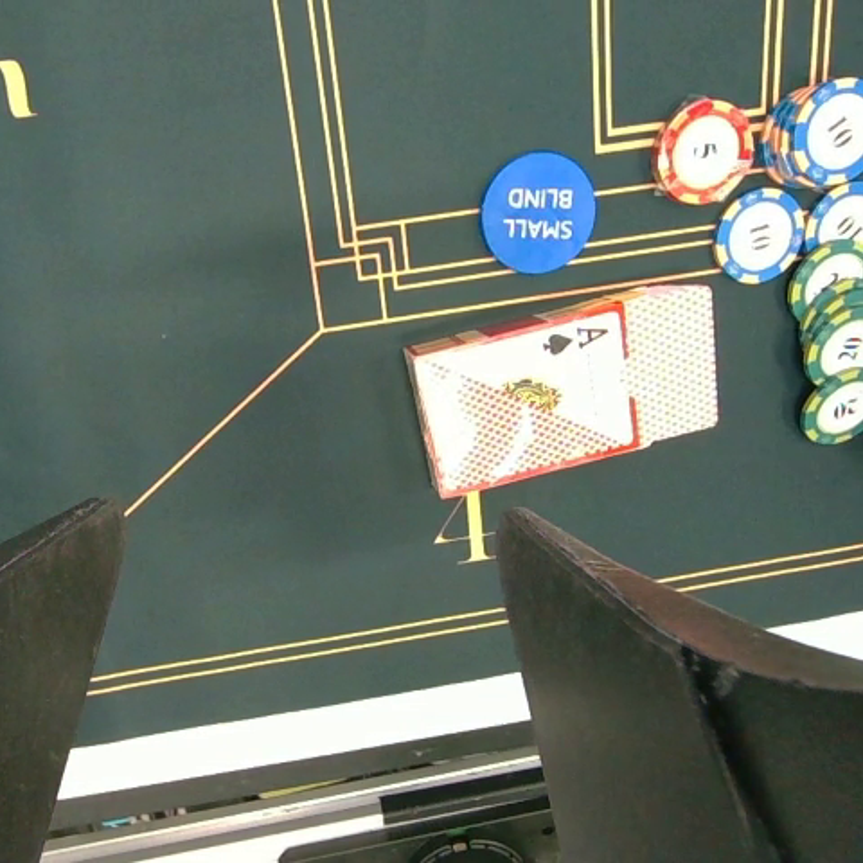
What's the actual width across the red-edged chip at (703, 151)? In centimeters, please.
4.1 centimeters.
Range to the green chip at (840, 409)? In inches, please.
12.8 inches.
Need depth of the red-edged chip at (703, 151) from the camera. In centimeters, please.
28.7 centimeters.
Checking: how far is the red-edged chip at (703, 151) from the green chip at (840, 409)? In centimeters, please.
13.9 centimeters.
